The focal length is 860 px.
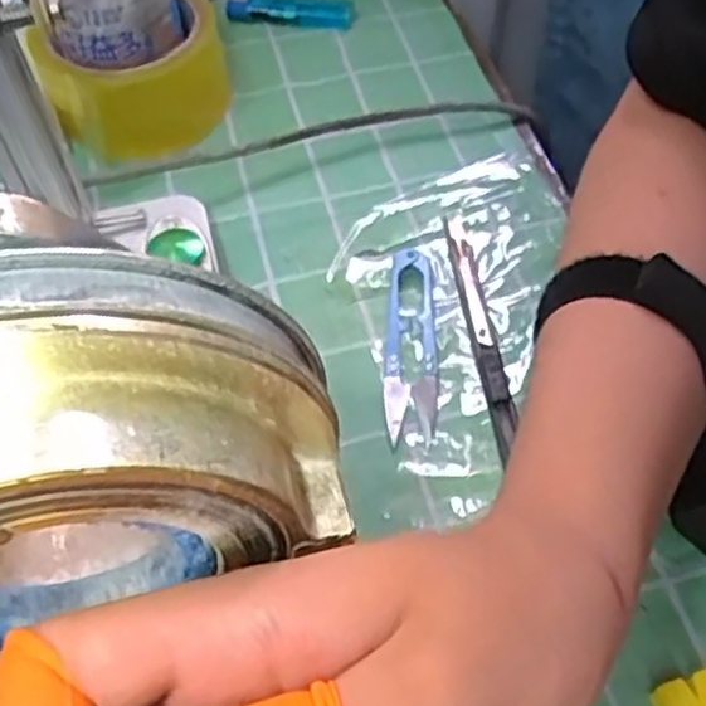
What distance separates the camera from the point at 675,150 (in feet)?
1.029

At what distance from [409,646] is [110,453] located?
67 mm

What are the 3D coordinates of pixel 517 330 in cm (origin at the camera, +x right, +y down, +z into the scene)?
(7.8, -1.1, 40.0)

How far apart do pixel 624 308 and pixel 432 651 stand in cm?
15.2

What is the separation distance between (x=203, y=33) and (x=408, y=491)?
268mm

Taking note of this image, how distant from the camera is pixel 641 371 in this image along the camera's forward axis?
0.257 meters

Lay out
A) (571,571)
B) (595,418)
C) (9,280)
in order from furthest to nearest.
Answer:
(595,418) > (571,571) > (9,280)

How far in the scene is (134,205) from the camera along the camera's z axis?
0.420 metres

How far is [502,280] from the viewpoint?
418 millimetres

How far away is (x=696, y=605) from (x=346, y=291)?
20.9cm

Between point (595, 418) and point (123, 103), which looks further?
point (123, 103)

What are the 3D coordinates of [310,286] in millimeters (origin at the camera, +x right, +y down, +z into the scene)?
(-20, -32, 421)

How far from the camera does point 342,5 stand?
0.534m

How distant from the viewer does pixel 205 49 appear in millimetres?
458

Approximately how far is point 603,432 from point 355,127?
0.281m

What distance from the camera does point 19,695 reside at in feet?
0.544

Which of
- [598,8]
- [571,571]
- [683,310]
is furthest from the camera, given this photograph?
[598,8]

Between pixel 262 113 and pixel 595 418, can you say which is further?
pixel 262 113

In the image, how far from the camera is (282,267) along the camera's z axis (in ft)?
1.412

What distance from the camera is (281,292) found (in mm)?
419

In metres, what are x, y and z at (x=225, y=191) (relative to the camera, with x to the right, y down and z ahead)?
(-0.066, -0.084, 0.456)

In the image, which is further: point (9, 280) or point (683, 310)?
point (683, 310)

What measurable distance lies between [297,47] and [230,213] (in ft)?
0.477
